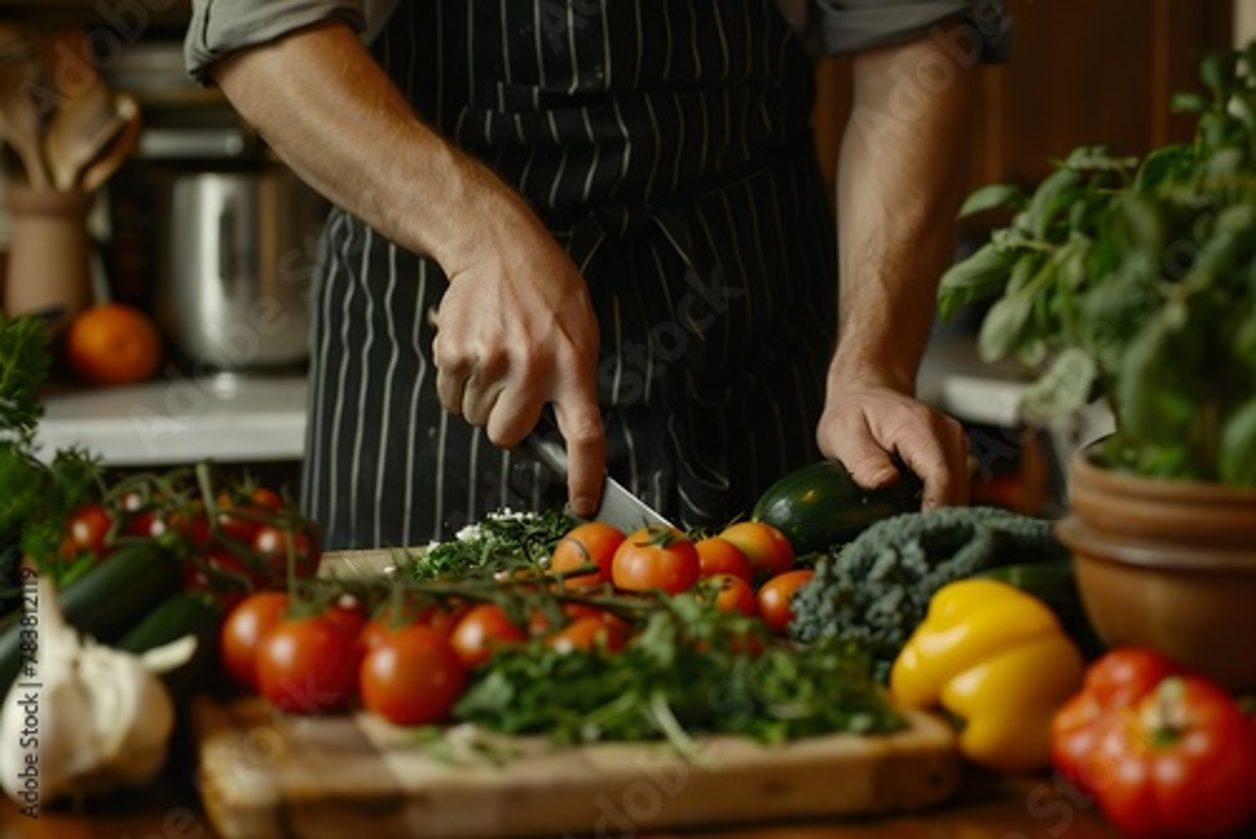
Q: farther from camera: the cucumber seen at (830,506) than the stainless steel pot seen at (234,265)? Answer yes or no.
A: no
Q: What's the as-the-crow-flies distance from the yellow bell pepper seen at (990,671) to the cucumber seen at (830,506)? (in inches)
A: Roughly 13.6 inches.
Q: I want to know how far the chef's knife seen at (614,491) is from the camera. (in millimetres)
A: The depth is 1648 millimetres.
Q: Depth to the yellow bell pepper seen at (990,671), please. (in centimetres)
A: 131.0 centimetres from the camera.
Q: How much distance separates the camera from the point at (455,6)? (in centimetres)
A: Roughly 189.9 centimetres from the viewpoint.
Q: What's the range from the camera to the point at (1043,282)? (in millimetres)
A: 1334 millimetres from the camera.
